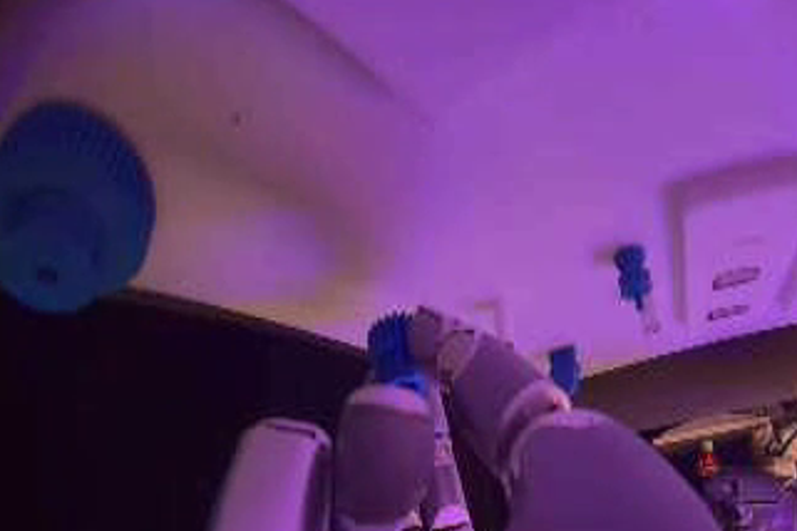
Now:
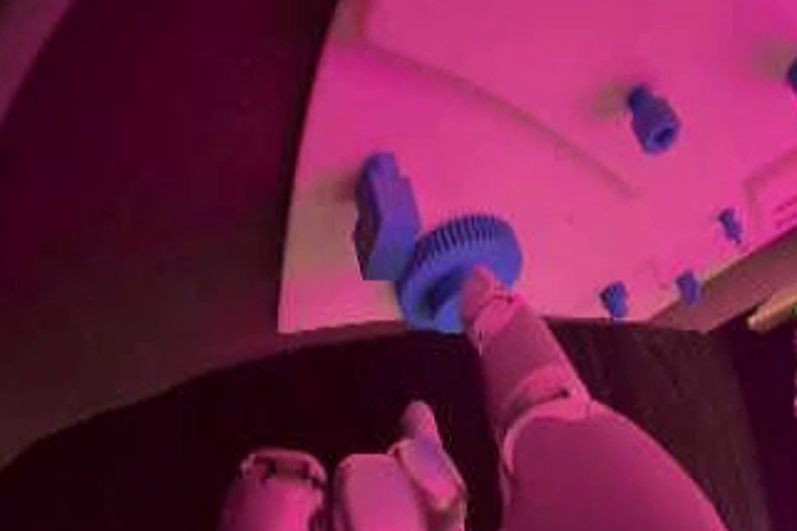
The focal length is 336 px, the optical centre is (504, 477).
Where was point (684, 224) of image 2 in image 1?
[545, 238]
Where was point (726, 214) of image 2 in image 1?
[628, 249]
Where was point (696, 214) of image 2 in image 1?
[569, 223]
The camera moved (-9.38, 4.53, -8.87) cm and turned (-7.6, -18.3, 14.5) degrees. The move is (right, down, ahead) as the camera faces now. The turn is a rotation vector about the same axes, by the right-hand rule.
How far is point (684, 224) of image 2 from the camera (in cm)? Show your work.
In image 1: (545, 238)
Lens distortion: too large to triangulate
Estimated depth ≈ 18.6 cm
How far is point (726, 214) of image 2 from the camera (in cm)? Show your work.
In image 1: (628, 249)
Lens distortion: too large to triangulate
Estimated depth ≈ 17.8 cm
